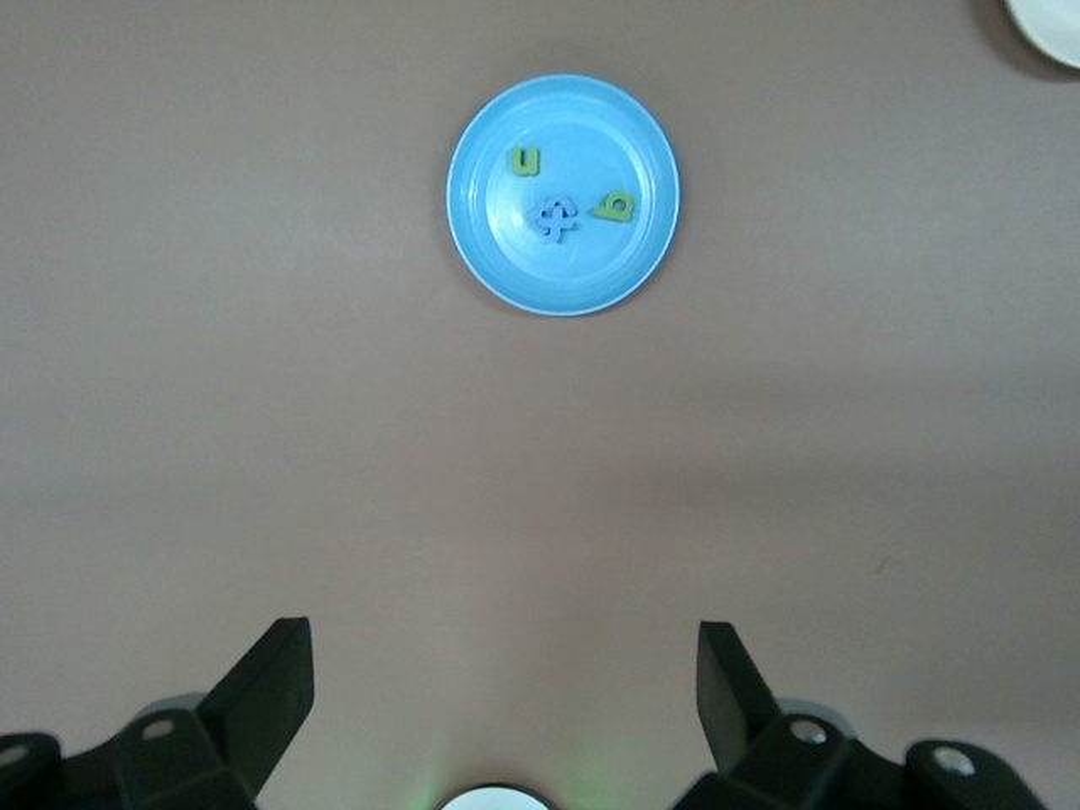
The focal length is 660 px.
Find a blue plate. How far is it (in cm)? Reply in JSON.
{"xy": [505, 253], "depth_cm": 58.1}
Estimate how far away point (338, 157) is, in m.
0.578
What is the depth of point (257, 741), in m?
0.123
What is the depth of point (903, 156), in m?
0.574
